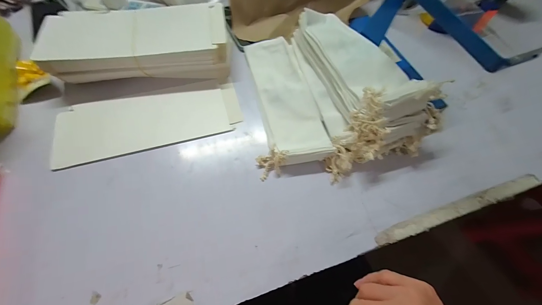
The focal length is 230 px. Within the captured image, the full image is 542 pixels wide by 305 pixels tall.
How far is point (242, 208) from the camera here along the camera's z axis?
14.87 inches

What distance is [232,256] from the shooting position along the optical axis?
346 mm

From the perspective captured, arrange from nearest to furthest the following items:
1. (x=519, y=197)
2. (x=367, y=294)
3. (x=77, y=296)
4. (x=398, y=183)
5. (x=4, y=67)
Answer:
(x=367, y=294) → (x=77, y=296) → (x=398, y=183) → (x=4, y=67) → (x=519, y=197)

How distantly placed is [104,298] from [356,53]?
0.554m

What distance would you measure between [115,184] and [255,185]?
0.234 meters

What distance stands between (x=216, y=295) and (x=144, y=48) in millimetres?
444

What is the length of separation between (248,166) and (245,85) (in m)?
0.184

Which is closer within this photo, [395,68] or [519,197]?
[395,68]

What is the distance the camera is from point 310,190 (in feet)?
1.284

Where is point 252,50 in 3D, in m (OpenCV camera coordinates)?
(-0.042, -0.230, 0.517)

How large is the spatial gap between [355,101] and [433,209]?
222mm

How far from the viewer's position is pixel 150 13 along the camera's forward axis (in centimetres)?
47.6

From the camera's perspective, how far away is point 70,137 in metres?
0.415

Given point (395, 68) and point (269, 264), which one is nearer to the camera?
point (269, 264)

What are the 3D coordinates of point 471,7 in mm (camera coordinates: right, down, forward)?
(508, -367, 579)

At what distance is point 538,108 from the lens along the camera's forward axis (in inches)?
26.92

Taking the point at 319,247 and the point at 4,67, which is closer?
the point at 319,247

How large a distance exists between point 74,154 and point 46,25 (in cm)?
25.3

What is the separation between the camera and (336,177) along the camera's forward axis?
394 mm

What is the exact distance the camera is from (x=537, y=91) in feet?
2.204

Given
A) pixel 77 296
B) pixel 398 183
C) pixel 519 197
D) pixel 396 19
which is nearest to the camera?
pixel 77 296

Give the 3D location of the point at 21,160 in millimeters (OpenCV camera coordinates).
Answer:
(-421, 13, 387)

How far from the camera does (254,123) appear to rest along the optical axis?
443 millimetres
